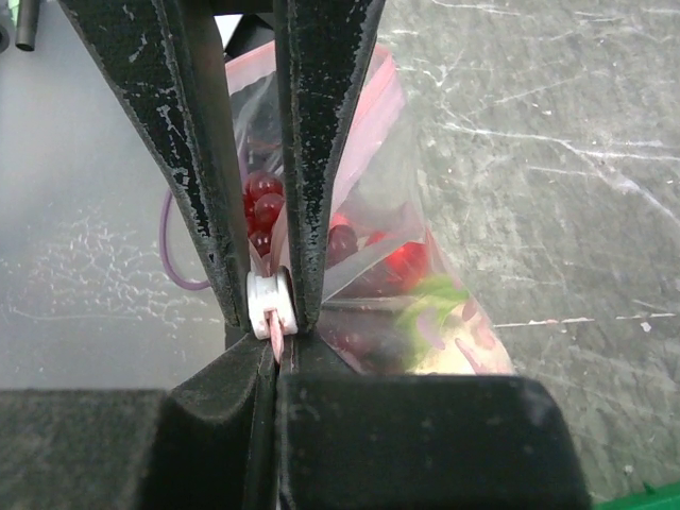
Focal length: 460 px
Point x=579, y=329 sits 400mm from the camera.
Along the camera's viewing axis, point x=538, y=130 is 441mm out.
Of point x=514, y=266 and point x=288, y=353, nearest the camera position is point x=288, y=353.
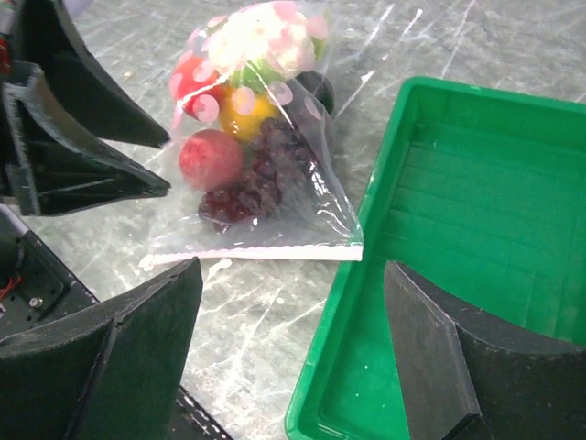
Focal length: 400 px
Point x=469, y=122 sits 428mm from the camera.
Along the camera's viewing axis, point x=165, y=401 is 113mm out.
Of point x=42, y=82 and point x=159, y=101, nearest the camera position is point x=42, y=82.
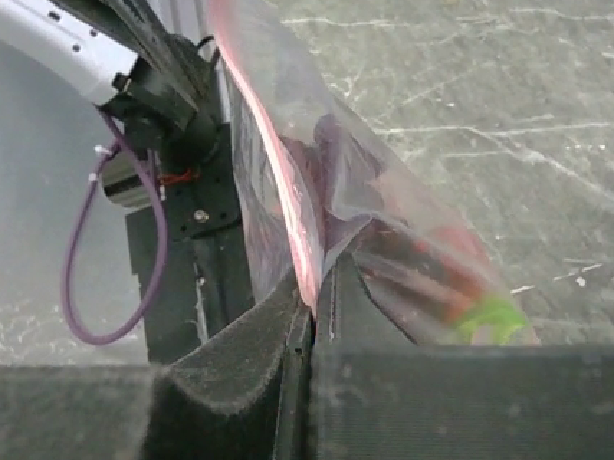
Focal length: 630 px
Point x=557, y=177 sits 536mm from the camera.
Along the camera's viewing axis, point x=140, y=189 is 626mm out.
